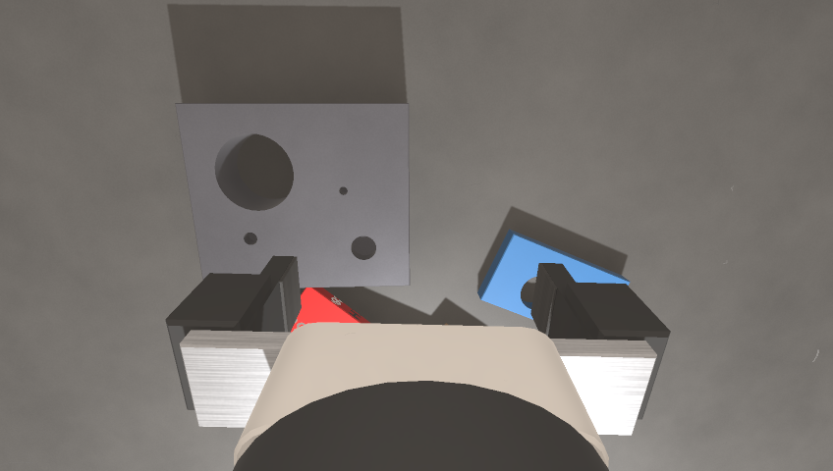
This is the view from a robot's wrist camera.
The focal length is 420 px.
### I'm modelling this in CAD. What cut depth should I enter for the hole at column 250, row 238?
0.007 m

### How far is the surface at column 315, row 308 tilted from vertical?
80 deg

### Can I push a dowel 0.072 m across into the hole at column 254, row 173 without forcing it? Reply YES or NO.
NO

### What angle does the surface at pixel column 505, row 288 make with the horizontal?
0 deg

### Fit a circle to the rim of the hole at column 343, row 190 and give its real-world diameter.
0.004 m

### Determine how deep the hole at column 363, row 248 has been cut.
0.008 m

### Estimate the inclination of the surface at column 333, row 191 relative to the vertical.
89 deg

